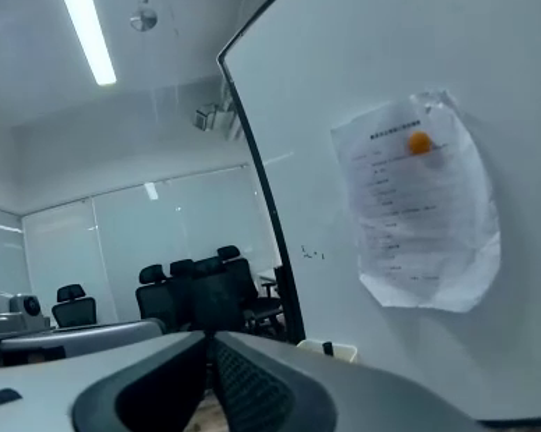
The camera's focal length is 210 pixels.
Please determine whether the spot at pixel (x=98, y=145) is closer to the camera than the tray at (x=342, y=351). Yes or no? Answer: no
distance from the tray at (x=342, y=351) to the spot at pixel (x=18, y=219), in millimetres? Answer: about 3726 millimetres
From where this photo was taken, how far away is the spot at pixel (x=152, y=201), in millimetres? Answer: about 2441 millimetres
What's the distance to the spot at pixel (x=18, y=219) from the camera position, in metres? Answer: about 1.569 metres
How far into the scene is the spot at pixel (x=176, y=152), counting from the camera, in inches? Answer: about 105.0 inches
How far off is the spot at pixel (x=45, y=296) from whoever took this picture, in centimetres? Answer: about 158.4 centimetres
